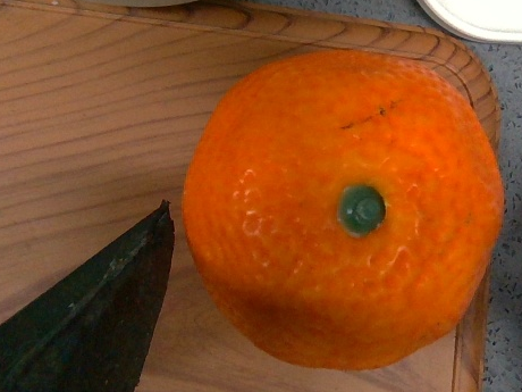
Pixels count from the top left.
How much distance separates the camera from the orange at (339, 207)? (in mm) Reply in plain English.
Seen from the camera, the orange at (339, 207) lies at a depth of 79 mm.
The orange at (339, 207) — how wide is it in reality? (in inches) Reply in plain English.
The estimated width of the orange at (339, 207) is 2.5 in.
